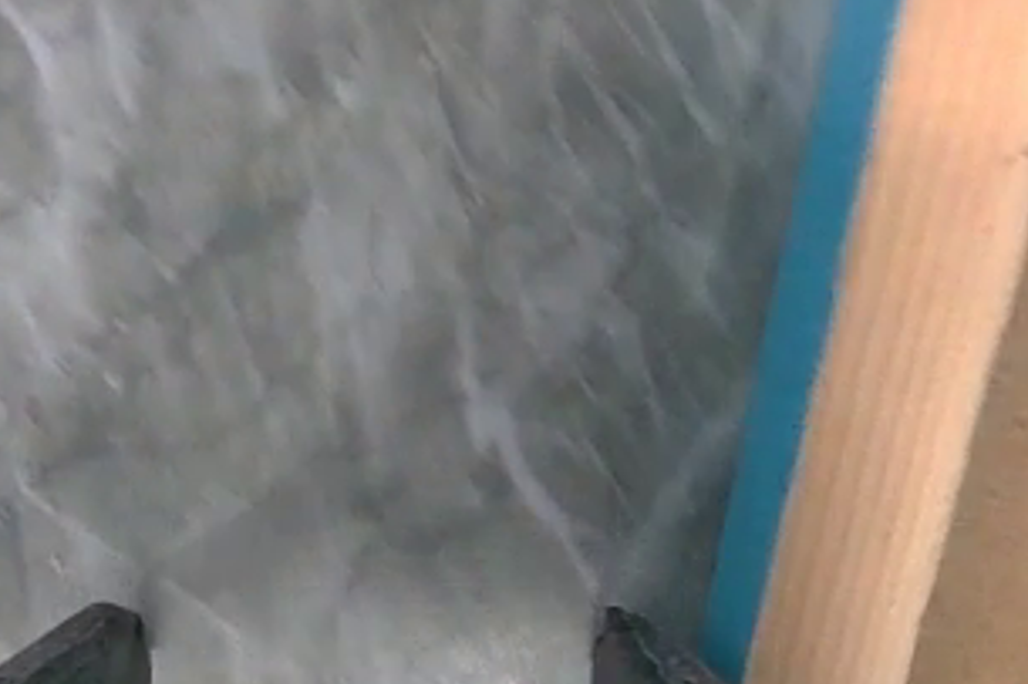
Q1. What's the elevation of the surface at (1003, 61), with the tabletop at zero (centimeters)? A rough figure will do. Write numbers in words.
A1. Two centimetres

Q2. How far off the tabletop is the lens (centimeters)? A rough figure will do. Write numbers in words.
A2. Thirteen centimetres

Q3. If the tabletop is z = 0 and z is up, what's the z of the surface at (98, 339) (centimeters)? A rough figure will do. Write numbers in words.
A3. Zero centimetres

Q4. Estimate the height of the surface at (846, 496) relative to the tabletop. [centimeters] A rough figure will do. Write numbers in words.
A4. Two centimetres

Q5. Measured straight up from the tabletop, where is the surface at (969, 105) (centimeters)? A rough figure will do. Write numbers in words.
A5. Two centimetres

